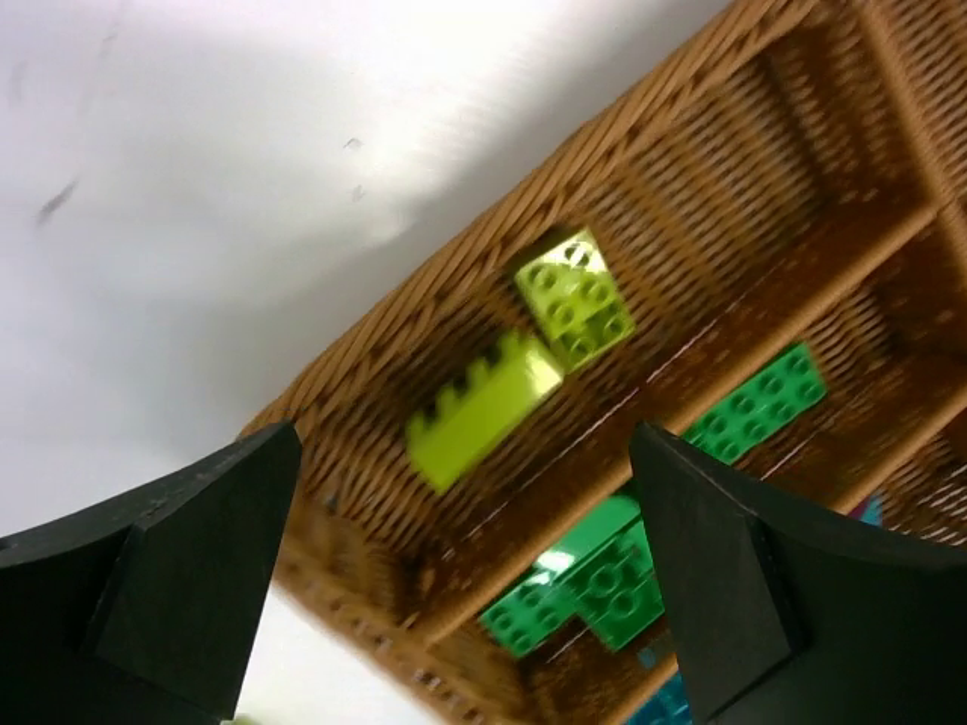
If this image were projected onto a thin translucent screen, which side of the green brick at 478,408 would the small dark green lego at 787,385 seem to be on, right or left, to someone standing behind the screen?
Left.

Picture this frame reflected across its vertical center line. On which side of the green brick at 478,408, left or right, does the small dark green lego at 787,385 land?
Left.

